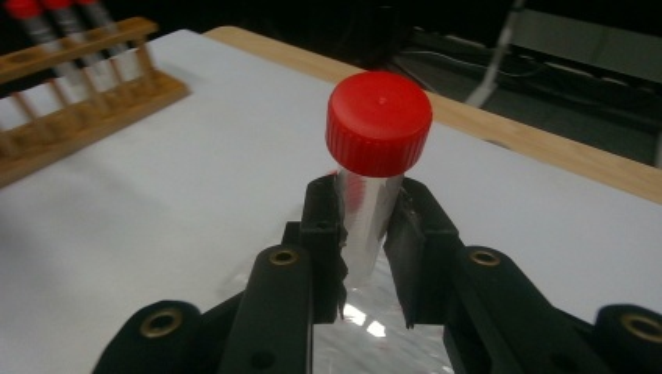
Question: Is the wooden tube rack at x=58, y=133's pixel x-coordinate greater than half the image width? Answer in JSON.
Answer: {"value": "no"}

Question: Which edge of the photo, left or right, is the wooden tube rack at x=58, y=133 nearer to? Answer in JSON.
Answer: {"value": "left"}

